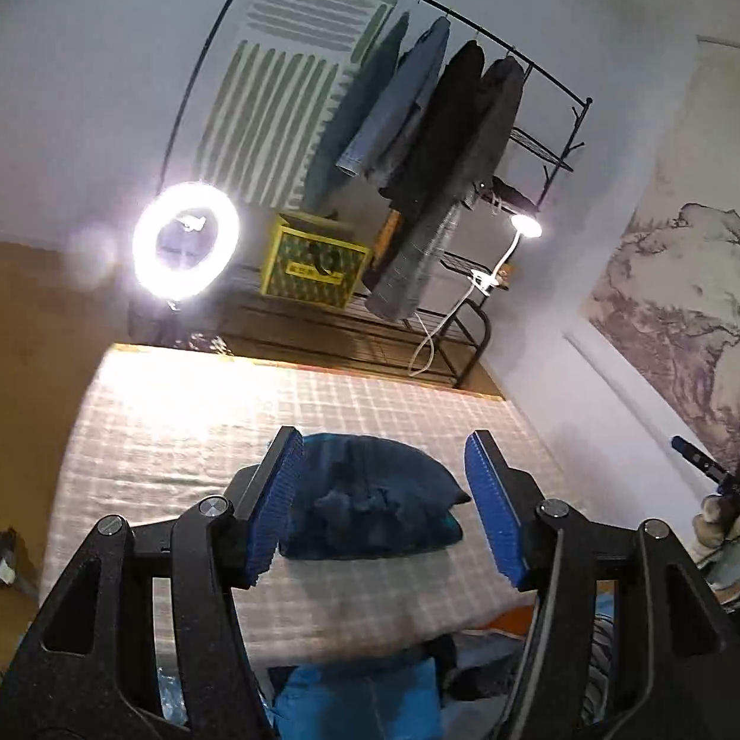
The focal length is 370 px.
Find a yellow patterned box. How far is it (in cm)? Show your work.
Position in the image: (312, 263)
Endpoints: (307, 302), (326, 219)
Size in the image = √((326 - 307)² + (302 - 219)²) = 85 px
Physical size ≈ 30.6 cm
Distance = focal length × physical size / size in the image = 370 × 30.6 / 85 = 133.2 cm
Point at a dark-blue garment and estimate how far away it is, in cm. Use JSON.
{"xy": [368, 497], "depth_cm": 56.3}
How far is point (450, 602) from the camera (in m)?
0.516
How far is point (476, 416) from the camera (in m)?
1.051
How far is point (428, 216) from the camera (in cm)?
109.8
